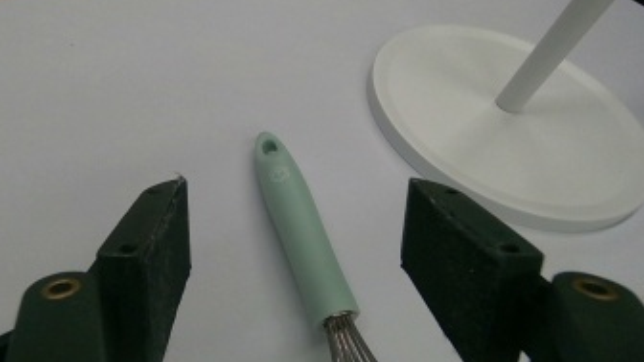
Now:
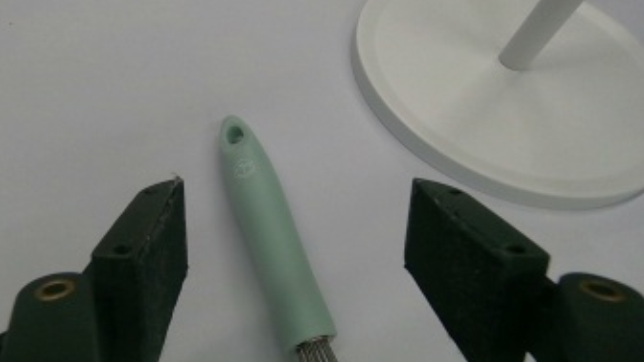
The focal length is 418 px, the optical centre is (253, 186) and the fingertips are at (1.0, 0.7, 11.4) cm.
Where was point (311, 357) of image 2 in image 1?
[338, 332]
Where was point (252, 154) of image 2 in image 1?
[285, 162]
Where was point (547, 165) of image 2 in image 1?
[539, 192]
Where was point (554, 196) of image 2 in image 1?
[547, 217]
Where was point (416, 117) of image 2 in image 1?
[425, 145]
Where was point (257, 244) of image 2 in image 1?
[290, 235]
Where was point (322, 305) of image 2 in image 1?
[345, 284]
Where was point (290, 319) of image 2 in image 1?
[317, 295]
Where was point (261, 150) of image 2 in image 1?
[292, 160]
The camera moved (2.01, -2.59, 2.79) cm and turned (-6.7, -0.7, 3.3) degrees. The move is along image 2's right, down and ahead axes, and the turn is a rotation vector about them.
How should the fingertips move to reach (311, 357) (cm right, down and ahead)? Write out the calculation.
Same point in image 1: (338, 332)
Lens distortion: small
With the camera's turn undone = (338, 332) rotated by (6.7, 0.7, -3.3) degrees = (347, 274)
Shift in y = 274 - 357 = -83 px
Pixels from centre = 274 - 186 = 88 px
Depth = (focal length × move down - pixels from centre × move ahead) / shift = (418 × (-2.59) - 88 × 2.79) / (-83) = (-1082.62 - 245.52) / (-83) = -1328.14 / (-83) = 16.0 cm
Right of the camera = (x - centre x) × depth / focal length = (311 - 253) × 16.0 / 418 = 2.2 cm
Down from the camera = (y - centre y) × depth / focal length = (357 - 186) × 16.0 / 418 = 6.5 cm
From the fingertips = (right, down, depth) - fingertips = (2.2, 6.5, 16.0) - (1.0, 0.7, 11.4) = (1.2, 5.8, 4.6) cm
Between the fingers? no
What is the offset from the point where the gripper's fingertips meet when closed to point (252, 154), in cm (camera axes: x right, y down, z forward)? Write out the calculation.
Same point in image 1: (285, 162)
Lens distortion: small
With the camera's turn undone = (285, 162) rotated by (6.7, 0.7, -3.3) degrees = (288, 110)
Shift in y = 110 - 154 = -44 px
Pixels from centre = 110 - 186 = -76 px
Depth = (focal length × move down - pixels from centre × move ahead) / shift = (418 × (-2.59) - (-76) × 2.79) / (-44) = (-1082.62 - (-212.04)) / (-44) = -870.58 / (-44) = 19.8 cm
Right of the camera = (x - centre x) × depth / focal length = (252 - 253) × 19.8 / 418 = 0.0 cm
Down from the camera = (y - centre y) × depth / focal length = (154 - 186) × 19.8 / 418 = -1.5 cm
From the fingertips = (right, down, depth) - fingertips = (0.0, -1.5, 19.8) - (1.0, 0.7, 11.4) = (-1.0, -2.2, 8.4) cm
Between the fingers? no
